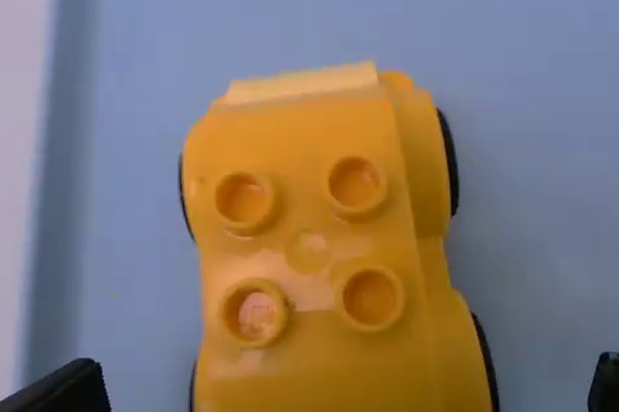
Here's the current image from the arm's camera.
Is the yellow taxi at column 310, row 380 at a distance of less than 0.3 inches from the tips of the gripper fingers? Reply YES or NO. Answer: NO
